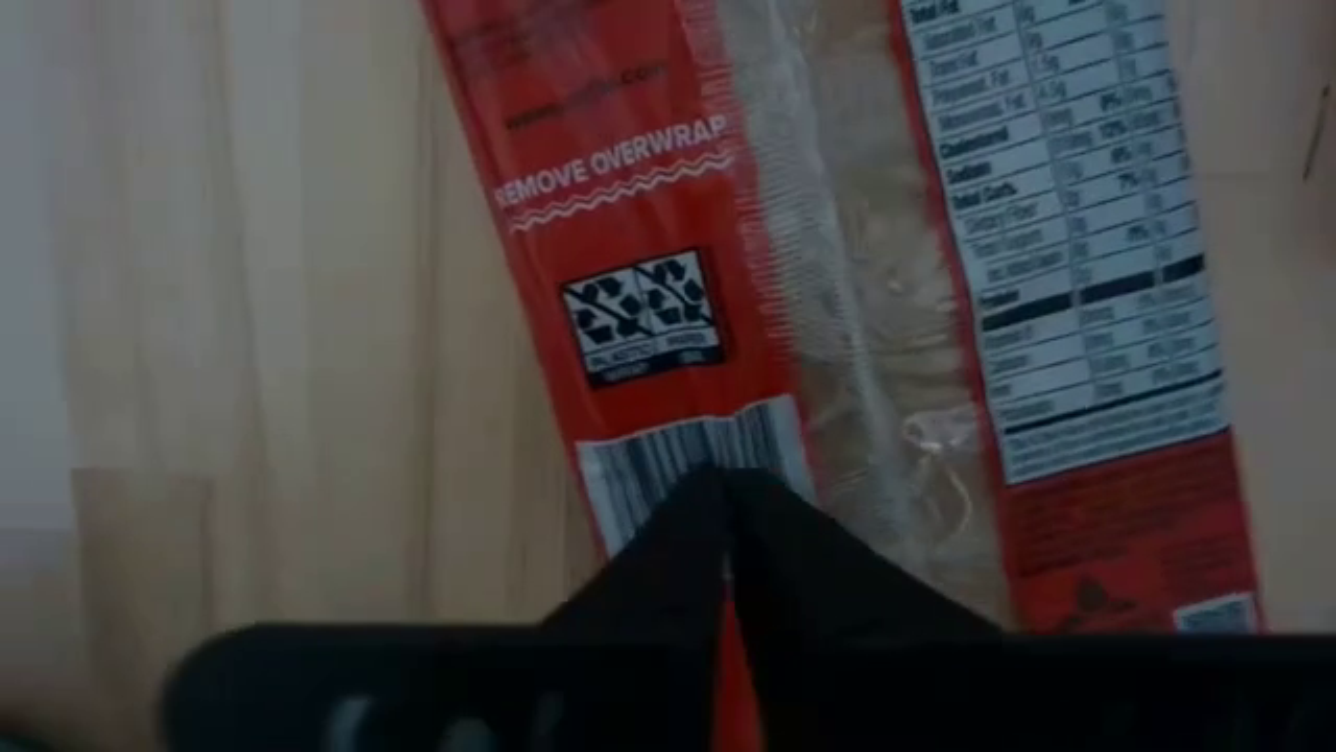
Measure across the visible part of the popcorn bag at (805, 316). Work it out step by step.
Physical span ≈ 10.5 cm
Edges: (529, 316), (1211, 316)
Apparent span = 1211 - 529 = 682 px
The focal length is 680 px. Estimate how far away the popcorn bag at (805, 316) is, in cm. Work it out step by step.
Depth = focal length × physical span / apparent span = 680 × 10.5 / 682 = 10.5 cm
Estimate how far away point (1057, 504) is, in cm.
10.8
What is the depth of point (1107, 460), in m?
0.107
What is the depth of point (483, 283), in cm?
10.9
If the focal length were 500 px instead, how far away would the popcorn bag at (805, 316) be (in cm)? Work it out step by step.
Depth = focal length × physical span / apparent span = 500 × 10.5 / 682 = 7.7 cm
